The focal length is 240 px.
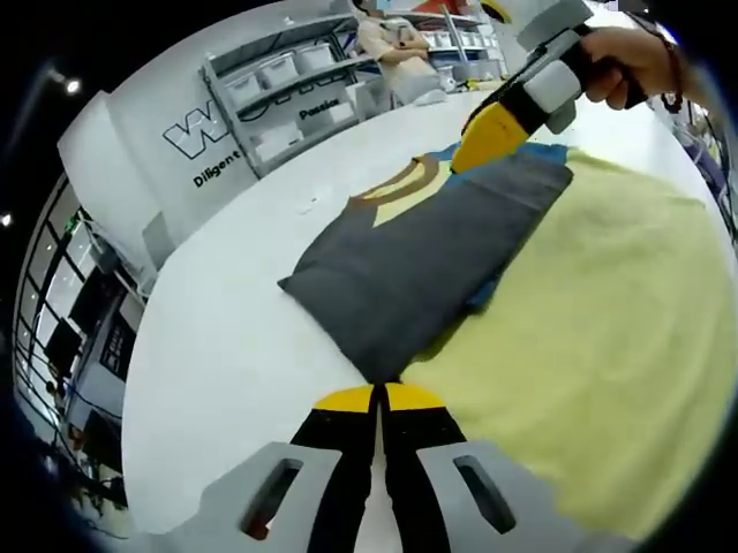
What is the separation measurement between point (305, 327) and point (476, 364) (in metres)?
0.12

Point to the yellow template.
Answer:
(601, 333)

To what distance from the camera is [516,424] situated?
0.08 m

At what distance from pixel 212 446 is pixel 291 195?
1.447ft

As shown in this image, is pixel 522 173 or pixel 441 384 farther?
pixel 522 173

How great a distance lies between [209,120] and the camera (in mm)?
1580

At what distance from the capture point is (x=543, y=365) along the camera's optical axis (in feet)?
0.31

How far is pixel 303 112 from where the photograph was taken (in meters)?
2.10

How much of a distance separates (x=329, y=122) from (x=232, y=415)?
2449 mm

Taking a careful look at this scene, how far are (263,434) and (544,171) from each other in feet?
1.14

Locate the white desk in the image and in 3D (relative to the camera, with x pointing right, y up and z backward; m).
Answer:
[231,347], at (-0.135, -0.066, -0.195)

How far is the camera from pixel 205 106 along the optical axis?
1487 mm

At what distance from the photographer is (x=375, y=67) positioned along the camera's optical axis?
214.3 centimetres

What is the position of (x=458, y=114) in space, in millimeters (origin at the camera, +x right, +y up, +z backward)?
(221, 428, -517)

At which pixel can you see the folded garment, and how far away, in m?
(437, 249), 0.175 m

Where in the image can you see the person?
(396,46)

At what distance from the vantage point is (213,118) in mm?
1597

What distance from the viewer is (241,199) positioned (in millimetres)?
675

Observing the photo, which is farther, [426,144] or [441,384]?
[426,144]

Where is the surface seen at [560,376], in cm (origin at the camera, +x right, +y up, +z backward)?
(9.2, -4.9, -8.7)

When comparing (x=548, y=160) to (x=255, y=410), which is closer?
(x=255, y=410)
